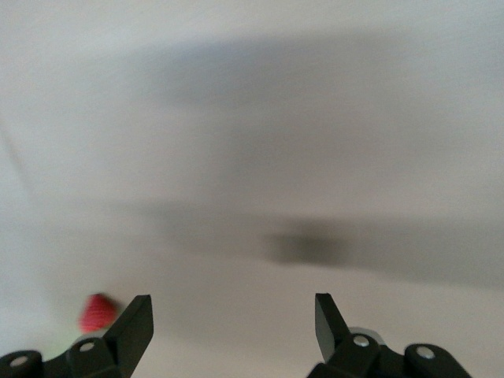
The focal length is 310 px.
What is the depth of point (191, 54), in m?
0.169
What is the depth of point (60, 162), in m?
0.239
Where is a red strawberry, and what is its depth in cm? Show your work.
Location: (98, 314)
Endpoints: (91, 332), (106, 297)
Span in pixels = √((106 - 91)² + (332 - 297)²) = 38 px
True span ≈ 3.6 cm
Distance from the camera = focal length × true span / span in pixels = 310 × 3.6 / 38 = 29.4 cm
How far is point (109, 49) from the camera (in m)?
0.184
